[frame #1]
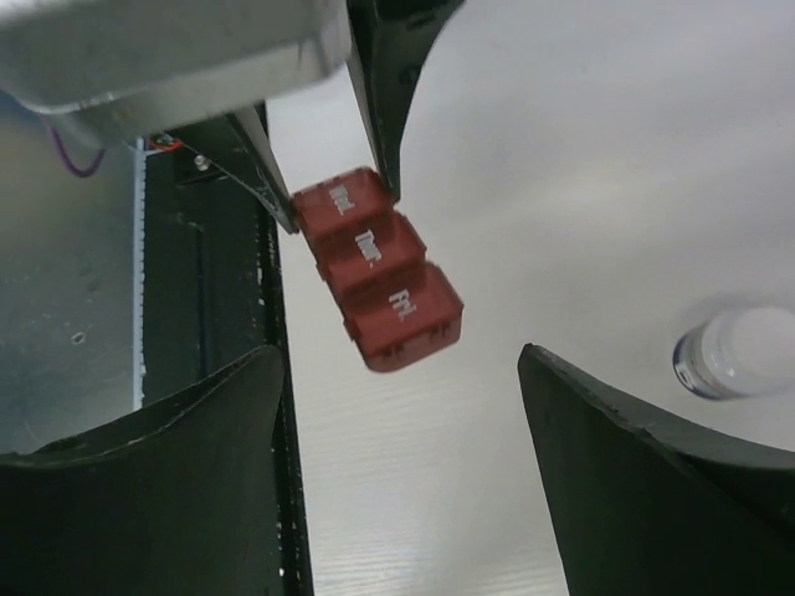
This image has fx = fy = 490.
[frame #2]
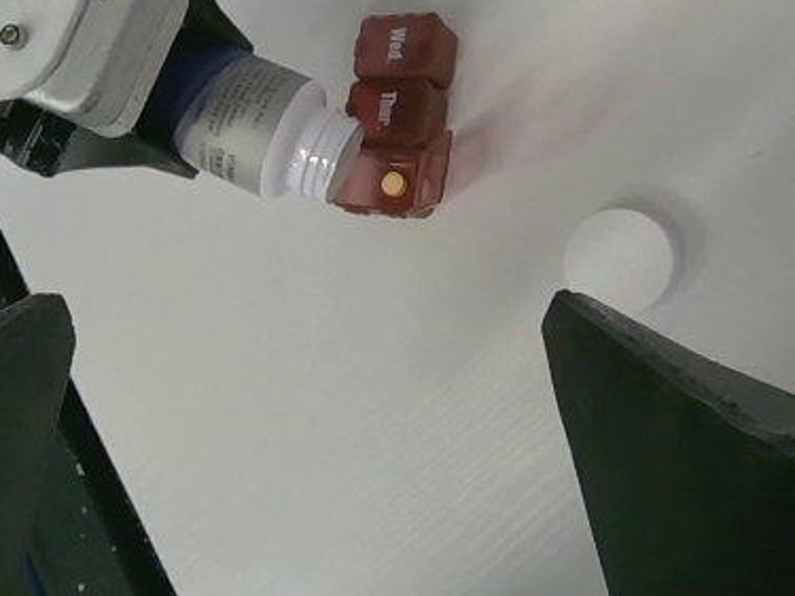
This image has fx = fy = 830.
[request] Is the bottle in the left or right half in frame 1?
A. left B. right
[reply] B.
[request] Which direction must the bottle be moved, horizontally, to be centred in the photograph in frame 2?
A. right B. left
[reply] A.
